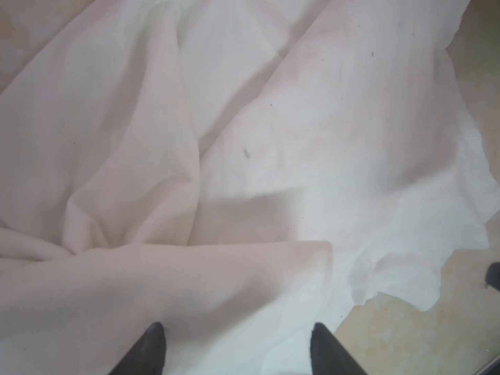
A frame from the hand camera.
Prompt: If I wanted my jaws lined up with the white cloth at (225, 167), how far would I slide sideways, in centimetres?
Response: left 0.6 centimetres

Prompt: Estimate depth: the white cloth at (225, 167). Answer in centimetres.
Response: roughly 15.2 centimetres

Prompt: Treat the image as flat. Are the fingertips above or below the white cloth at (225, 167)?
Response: below

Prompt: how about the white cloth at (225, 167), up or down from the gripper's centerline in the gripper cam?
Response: up

